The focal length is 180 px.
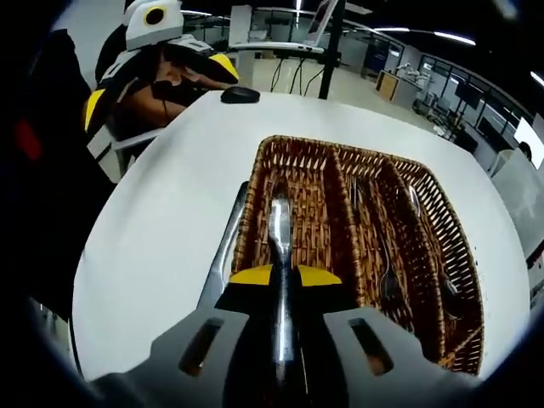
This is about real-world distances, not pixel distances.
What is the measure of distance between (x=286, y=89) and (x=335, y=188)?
2.923 metres

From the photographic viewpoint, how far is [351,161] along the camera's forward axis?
0.221 meters

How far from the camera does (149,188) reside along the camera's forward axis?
197 millimetres

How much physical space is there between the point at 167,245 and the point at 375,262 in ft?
0.689

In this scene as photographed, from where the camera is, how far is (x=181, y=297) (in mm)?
119

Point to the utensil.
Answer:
[279,223]

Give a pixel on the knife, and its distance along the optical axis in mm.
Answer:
(222, 247), 159 mm

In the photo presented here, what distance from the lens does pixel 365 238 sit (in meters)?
0.173

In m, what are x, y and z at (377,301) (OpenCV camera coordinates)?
(0.089, 0.101, 0.125)

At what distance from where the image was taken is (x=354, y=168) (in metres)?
0.230

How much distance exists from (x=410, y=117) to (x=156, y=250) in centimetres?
435.7

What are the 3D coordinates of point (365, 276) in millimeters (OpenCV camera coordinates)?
(80, 81, 143)

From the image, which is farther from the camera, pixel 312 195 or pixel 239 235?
pixel 312 195

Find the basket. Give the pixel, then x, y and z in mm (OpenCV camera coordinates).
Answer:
(340, 150), at (73, -50, 209)

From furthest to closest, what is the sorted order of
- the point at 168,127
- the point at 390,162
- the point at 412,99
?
the point at 412,99, the point at 168,127, the point at 390,162

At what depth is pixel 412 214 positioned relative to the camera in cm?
15.2

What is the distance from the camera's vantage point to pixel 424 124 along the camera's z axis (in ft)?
9.422

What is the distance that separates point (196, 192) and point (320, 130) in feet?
0.838

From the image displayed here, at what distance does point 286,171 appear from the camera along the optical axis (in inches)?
9.02

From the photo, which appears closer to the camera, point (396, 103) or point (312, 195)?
point (312, 195)
